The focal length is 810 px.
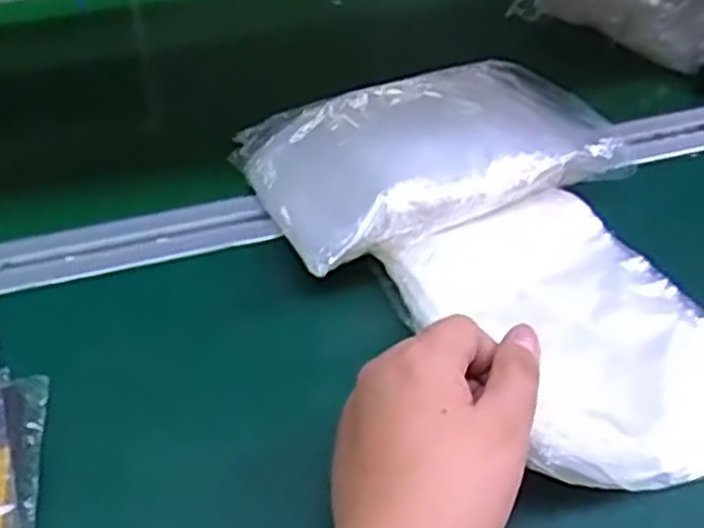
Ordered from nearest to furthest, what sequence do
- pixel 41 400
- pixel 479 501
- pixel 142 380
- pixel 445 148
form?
pixel 479 501, pixel 41 400, pixel 142 380, pixel 445 148

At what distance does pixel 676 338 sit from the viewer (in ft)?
1.28

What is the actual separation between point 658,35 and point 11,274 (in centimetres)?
43.9

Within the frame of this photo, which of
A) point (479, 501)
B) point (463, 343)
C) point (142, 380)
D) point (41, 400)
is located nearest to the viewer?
point (479, 501)

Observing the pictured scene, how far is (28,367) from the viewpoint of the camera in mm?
404

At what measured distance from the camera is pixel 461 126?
0.45 m

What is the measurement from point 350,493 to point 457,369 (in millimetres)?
61

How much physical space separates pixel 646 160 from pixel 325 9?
12.37 inches

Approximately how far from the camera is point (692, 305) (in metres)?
0.39

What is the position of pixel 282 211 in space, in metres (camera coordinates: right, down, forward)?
(-0.039, -0.029, 0.450)

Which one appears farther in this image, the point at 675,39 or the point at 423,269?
the point at 675,39

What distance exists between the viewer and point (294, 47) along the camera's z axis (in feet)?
2.48

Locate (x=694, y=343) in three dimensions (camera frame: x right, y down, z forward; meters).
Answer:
(0.164, 0.038, 0.389)

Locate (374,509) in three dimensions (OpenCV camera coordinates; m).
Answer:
(0.008, 0.084, 0.281)

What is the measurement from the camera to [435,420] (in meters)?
0.29

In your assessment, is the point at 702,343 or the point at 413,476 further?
the point at 702,343

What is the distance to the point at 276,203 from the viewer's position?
0.46 m

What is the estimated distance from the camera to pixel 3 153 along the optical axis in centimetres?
76.8

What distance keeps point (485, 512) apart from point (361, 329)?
0.16 metres

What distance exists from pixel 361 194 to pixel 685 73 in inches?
10.79

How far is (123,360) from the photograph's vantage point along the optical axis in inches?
16.16

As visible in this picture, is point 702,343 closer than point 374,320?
Yes

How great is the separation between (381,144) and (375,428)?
0.641ft
